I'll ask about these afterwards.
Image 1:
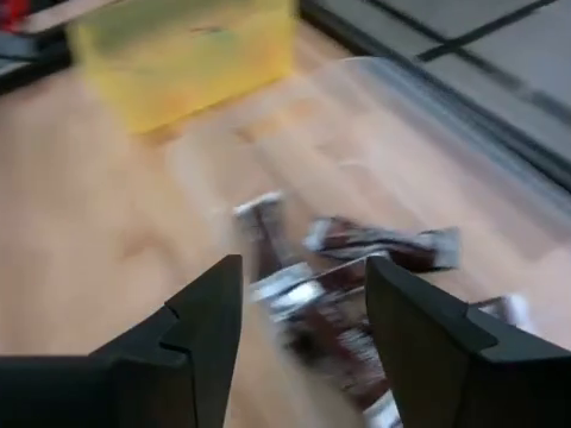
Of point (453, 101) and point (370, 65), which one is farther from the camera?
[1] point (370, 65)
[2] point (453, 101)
[1]

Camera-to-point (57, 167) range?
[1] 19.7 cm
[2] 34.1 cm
[2]

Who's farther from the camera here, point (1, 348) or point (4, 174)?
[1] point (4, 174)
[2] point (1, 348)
[1]

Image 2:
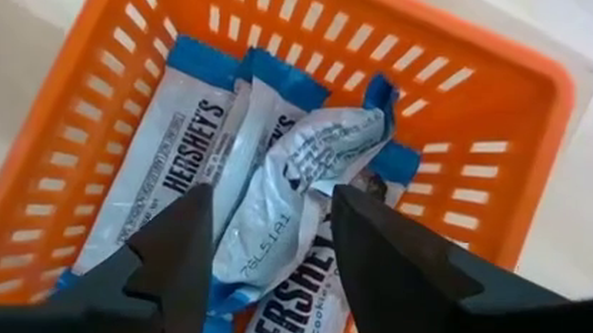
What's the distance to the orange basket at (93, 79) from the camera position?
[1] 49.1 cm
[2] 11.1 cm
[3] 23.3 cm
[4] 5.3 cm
[2]

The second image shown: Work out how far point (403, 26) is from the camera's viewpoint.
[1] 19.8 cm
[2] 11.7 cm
[2]

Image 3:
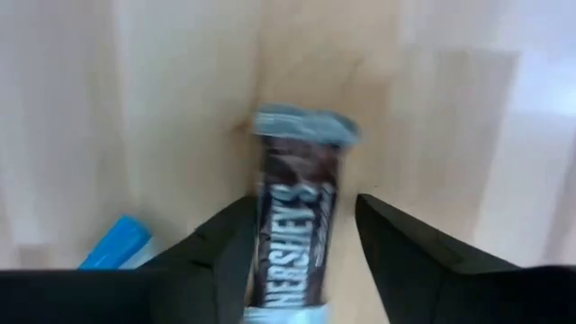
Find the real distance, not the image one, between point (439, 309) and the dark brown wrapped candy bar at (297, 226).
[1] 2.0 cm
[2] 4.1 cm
[2]

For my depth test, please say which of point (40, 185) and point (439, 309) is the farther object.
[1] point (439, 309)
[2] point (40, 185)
[2]

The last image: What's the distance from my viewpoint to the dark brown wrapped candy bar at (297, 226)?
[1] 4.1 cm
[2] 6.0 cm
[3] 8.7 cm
[3]

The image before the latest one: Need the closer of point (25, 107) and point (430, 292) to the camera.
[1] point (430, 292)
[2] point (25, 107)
[1]

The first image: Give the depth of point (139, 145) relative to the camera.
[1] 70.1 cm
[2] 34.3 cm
[2]

